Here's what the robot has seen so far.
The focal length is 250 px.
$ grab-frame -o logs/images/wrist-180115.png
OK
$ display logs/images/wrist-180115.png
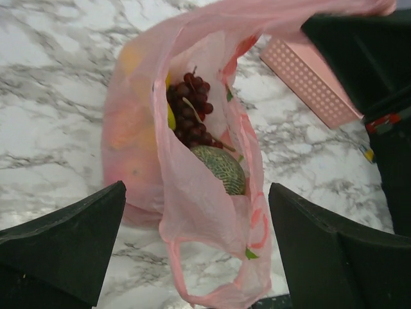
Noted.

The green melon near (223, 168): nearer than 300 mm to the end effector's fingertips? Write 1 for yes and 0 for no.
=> 1
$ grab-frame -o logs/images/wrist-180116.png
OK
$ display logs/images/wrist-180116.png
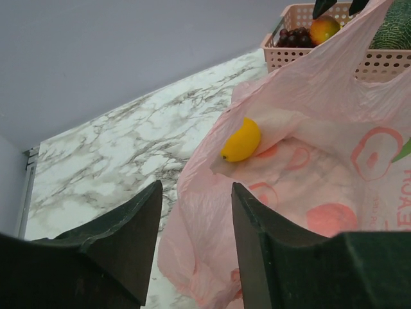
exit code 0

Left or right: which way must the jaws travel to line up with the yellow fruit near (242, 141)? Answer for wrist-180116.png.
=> Right.
